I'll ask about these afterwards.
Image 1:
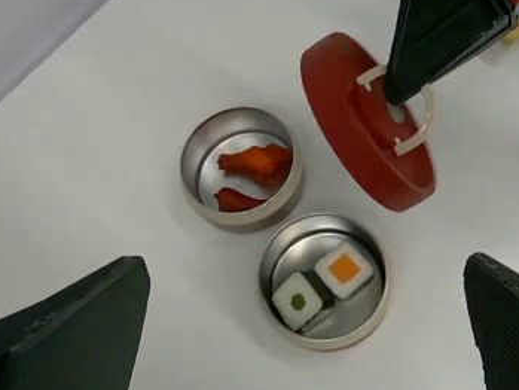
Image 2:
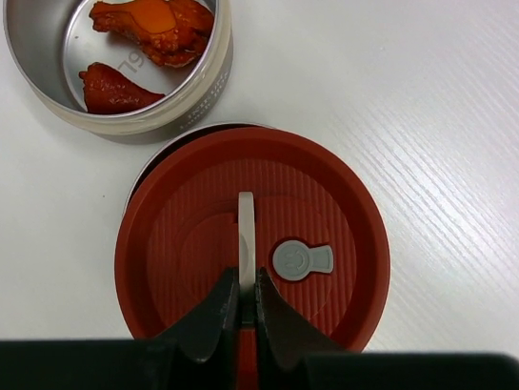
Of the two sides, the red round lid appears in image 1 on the right.
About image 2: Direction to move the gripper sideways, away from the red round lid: right.
